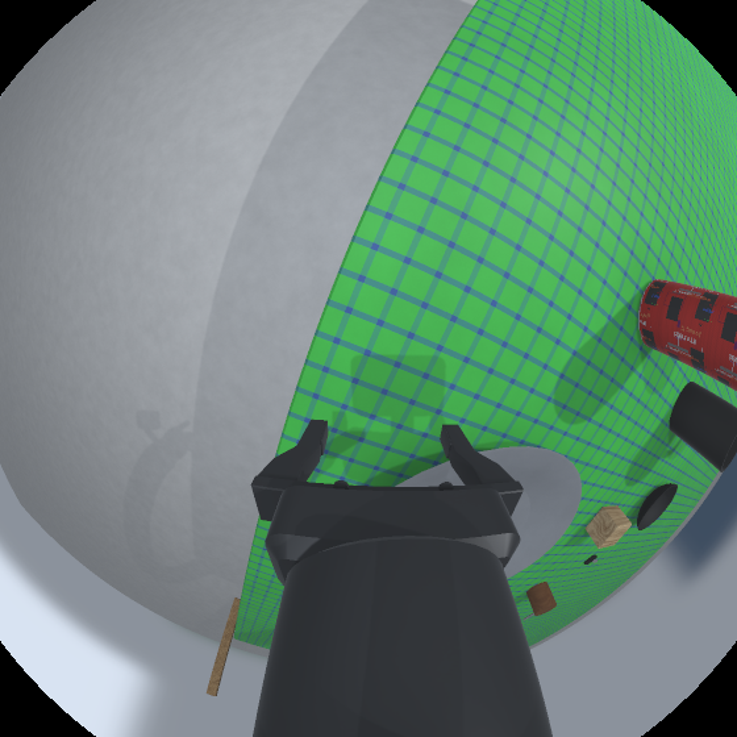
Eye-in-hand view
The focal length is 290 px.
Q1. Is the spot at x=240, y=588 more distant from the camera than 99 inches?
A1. no

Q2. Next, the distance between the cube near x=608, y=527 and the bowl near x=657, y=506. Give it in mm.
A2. 191 millimeters

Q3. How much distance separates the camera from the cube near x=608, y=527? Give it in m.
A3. 0.229 meters

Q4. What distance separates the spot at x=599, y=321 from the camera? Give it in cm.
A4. 17.4 centimeters

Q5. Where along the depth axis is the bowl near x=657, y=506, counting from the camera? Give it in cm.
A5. 26.1 centimeters

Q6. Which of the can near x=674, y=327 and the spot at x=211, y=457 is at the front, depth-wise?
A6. the can near x=674, y=327

